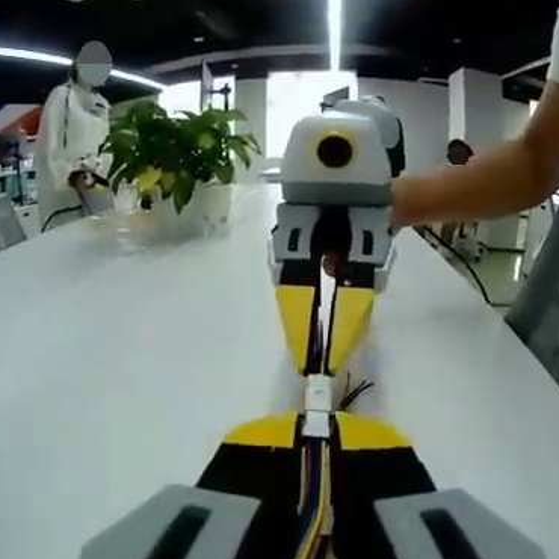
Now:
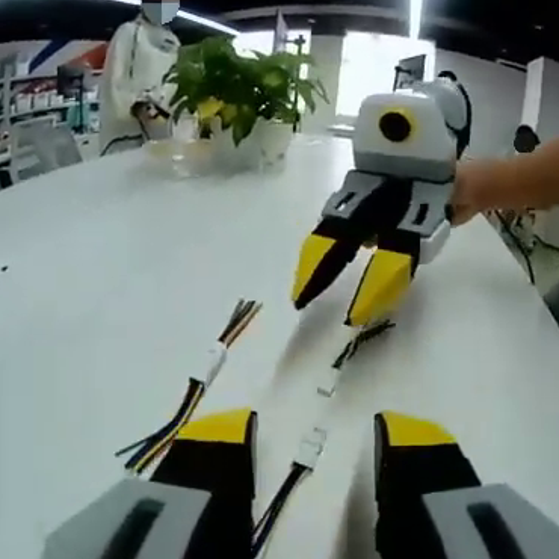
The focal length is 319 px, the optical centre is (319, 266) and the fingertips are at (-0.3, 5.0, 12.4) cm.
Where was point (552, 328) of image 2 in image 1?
[516, 344]
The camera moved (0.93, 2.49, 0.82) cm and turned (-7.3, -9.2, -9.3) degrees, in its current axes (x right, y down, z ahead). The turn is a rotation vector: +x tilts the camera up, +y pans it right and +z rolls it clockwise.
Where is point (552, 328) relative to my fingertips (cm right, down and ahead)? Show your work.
Match in image 1: (516, 344)
Lens distortion: too large to triangulate
Depth ≈ 25.0 cm
Right of the camera ≈ 23.2 cm
Down from the camera ≈ 6.1 cm
From the fingertips = (right, down, depth) - fingertips = (23.2, 6.1, 25.0) - (-0.3, 5.0, 12.4) = (23.5, 1.1, 12.6) cm
If I closed now, would that point be between the fingertips? no
